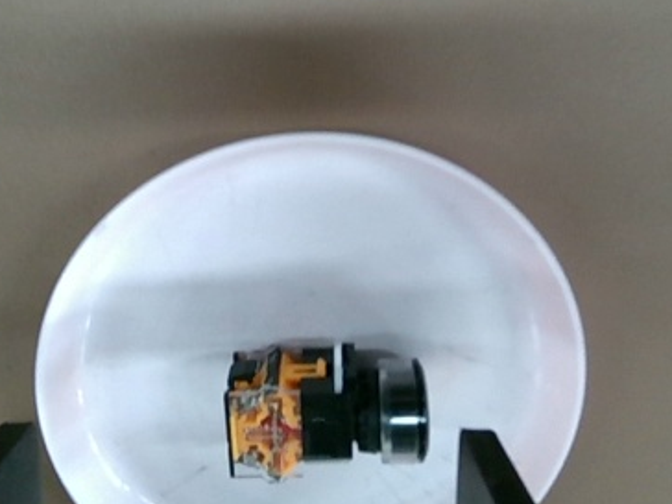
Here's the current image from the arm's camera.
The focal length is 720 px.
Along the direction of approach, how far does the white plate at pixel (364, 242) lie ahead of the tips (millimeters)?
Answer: 84 millimeters ahead.
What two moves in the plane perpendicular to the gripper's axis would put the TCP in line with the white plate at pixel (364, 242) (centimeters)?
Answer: Move the gripper 3 centimeters to the right and 3 centimeters up.
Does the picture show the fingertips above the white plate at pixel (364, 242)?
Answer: No.
